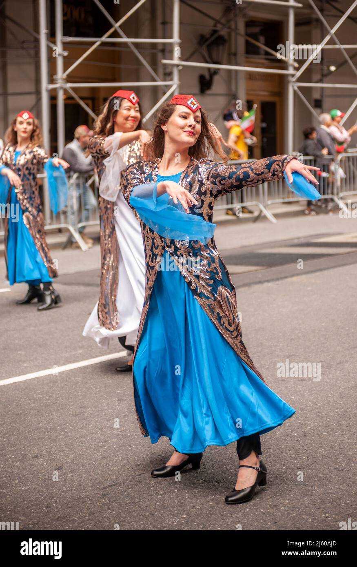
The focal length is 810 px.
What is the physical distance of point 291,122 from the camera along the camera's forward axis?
16953 mm

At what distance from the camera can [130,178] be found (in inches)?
153

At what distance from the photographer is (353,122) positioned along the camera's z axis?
24.2m

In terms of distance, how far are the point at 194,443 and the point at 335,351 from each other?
8.89 feet

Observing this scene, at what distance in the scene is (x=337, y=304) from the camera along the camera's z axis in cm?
782

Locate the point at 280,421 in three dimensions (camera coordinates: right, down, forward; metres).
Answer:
(0.45, 0.61, 3.62)

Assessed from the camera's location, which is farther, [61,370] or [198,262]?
[61,370]

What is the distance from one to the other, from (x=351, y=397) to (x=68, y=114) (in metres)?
14.2

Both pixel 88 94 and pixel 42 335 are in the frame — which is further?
pixel 88 94

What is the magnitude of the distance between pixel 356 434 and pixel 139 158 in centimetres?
255

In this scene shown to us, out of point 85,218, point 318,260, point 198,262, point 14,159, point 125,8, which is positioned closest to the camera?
point 198,262

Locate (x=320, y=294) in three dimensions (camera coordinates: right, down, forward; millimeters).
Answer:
(1455, 115, 8344)

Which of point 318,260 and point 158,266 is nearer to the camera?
point 158,266

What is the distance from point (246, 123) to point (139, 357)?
1244 centimetres

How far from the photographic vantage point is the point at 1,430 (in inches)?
184

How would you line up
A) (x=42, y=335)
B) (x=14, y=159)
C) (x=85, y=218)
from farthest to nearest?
(x=85, y=218) > (x=14, y=159) > (x=42, y=335)

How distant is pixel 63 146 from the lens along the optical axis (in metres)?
13.7

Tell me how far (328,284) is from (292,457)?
4.96 meters

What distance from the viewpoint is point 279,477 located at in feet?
12.6

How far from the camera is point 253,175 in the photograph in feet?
11.3

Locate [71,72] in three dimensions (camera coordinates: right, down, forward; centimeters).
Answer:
(-235, -464, 1788)

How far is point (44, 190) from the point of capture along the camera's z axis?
540 inches

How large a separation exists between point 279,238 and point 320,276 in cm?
399
